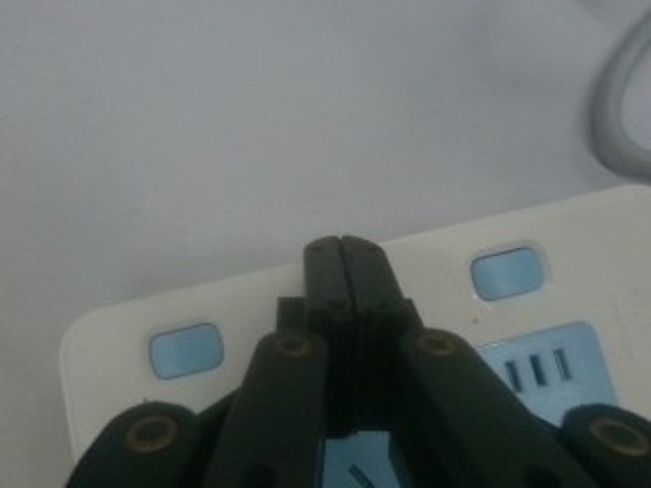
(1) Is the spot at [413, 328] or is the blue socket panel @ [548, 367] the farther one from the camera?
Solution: the blue socket panel @ [548, 367]
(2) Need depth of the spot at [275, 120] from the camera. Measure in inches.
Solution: 5.9 inches
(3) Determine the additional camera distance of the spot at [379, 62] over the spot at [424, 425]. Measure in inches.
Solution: 3.6 inches
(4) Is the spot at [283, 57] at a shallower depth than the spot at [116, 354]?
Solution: no
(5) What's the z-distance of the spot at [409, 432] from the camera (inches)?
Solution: 2.7 inches
